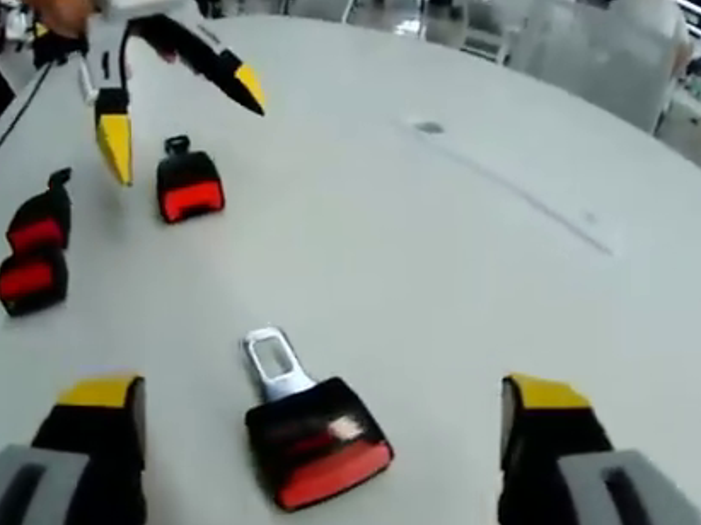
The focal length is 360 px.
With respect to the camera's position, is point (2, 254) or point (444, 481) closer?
point (444, 481)

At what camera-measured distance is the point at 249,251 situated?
9.17 inches

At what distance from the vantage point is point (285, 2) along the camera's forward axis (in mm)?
4558

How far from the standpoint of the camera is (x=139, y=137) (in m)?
0.353

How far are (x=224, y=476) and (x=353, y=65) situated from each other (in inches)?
26.61

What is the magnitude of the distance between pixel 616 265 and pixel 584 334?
0.104m

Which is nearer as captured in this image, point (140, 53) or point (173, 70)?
point (173, 70)

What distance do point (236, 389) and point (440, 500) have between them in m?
0.110

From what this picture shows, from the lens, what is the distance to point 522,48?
29.93 inches

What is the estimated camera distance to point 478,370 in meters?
0.182

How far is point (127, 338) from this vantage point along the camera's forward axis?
17.2 cm

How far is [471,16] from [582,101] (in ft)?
8.343

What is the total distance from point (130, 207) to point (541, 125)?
1.842 ft

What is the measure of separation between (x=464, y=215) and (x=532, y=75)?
2.455ft

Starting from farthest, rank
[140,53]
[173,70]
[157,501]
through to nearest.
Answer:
1. [140,53]
2. [173,70]
3. [157,501]

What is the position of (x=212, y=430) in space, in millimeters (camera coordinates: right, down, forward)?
(-61, 80, 145)

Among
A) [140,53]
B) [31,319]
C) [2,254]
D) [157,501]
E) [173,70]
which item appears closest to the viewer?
[157,501]

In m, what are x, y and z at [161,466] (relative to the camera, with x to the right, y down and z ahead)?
(-0.081, 0.095, 0.127)

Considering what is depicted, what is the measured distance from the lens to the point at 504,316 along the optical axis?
210 mm

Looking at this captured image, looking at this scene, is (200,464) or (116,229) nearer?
(200,464)

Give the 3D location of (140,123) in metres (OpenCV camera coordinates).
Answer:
(-0.269, -0.176, 0.382)

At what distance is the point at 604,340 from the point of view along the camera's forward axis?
0.197 m

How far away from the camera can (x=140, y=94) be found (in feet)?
1.552
